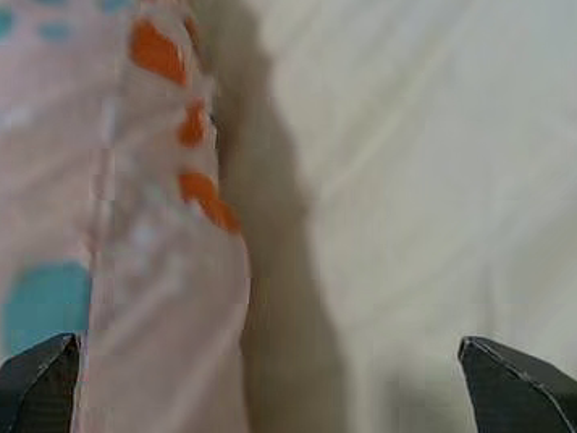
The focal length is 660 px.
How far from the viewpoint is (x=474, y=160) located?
9.77 inches

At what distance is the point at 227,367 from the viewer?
21.3 centimetres

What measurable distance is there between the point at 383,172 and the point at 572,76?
76 millimetres

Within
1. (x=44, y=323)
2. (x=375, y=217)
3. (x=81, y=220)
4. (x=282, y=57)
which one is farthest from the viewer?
(x=282, y=57)

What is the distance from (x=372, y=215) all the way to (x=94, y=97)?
12.0 centimetres

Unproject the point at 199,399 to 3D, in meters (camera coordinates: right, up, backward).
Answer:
(-0.026, -0.055, -0.190)

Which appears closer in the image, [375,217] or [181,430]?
[181,430]

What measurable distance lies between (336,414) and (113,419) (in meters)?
0.095

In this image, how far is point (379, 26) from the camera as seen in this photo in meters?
0.323

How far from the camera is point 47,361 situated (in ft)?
0.309

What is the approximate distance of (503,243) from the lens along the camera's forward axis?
0.730 feet

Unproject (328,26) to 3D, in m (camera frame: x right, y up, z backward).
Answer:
(0.020, 0.097, -0.348)

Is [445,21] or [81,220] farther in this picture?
[445,21]

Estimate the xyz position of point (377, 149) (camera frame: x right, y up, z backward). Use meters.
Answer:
(0.037, 0.028, -0.285)

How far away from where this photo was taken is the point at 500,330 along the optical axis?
0.680ft

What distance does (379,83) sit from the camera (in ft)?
0.997

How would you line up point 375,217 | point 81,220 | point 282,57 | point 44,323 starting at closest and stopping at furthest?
point 44,323, point 81,220, point 375,217, point 282,57

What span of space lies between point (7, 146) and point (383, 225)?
0.473 feet

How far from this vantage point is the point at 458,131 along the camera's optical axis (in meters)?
0.259

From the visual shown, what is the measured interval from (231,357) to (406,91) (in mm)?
141

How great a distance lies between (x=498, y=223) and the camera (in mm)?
227

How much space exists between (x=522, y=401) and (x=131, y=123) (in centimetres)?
19.5
